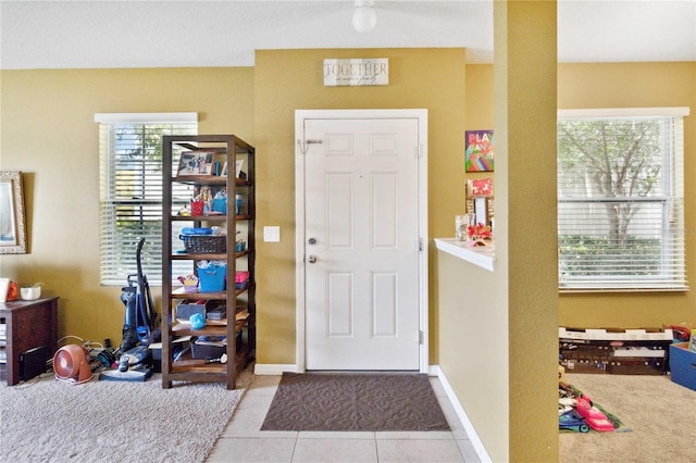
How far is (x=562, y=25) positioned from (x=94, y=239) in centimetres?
412

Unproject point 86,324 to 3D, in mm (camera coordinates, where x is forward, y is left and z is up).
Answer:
(3320, 2320, -825)

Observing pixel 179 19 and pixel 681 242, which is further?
pixel 681 242

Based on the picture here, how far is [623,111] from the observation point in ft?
10.3

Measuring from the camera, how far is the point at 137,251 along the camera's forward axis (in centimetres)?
304

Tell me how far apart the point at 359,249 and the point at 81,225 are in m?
2.49

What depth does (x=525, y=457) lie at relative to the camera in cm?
156

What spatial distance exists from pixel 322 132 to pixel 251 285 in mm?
1384

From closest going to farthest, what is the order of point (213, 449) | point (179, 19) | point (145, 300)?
1. point (213, 449)
2. point (179, 19)
3. point (145, 300)

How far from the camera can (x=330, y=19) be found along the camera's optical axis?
2.55 meters

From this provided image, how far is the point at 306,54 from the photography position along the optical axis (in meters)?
2.96

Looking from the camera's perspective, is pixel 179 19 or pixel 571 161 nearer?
pixel 179 19

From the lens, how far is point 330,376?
291 cm

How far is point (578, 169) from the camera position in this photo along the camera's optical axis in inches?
125

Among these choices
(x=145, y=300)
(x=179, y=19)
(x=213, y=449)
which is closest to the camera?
(x=213, y=449)

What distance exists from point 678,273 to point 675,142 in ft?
3.64

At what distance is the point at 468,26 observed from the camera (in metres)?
2.65

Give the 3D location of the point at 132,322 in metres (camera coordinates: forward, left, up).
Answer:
(3.09, 1.78, -0.75)

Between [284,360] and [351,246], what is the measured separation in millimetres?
1065

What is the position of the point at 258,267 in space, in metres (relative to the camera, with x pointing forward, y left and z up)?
(3.01, 0.72, -0.29)

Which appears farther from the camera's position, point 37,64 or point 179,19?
point 37,64

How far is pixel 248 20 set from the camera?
2.55 meters

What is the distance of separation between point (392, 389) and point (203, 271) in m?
1.61
